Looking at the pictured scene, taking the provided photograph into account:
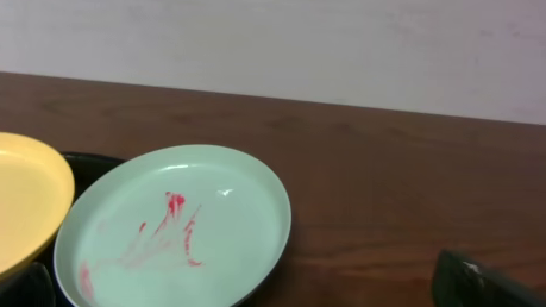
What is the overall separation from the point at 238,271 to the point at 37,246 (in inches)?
6.30

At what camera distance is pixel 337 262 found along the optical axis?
1.125 feet

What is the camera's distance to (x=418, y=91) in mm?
593

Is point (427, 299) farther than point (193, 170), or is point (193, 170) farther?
point (193, 170)

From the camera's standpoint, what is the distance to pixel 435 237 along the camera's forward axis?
38.9 centimetres

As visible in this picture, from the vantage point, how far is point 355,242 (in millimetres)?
370

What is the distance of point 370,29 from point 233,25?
0.19 meters

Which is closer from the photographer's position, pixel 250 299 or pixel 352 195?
pixel 250 299

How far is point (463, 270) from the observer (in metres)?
0.08

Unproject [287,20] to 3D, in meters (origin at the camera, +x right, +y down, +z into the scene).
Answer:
(0.019, -0.189, 0.551)

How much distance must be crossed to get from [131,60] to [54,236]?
36.6cm

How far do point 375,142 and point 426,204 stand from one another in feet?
0.44

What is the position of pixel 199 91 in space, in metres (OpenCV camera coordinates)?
(-0.121, -0.102, 0.618)

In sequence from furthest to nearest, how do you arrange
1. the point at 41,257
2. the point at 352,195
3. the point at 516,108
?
the point at 516,108, the point at 352,195, the point at 41,257

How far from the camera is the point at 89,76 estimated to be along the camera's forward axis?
60.6 centimetres

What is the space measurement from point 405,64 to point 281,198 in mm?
349

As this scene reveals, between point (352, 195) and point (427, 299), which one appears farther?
point (352, 195)

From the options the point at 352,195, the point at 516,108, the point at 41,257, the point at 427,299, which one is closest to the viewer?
the point at 427,299

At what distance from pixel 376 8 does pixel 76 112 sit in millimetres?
448

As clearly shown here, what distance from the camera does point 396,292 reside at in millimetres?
322

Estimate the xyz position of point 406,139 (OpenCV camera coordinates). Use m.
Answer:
(0.183, -0.019, 0.558)

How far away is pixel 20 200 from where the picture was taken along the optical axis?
0.34 m

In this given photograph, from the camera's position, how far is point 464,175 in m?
0.49
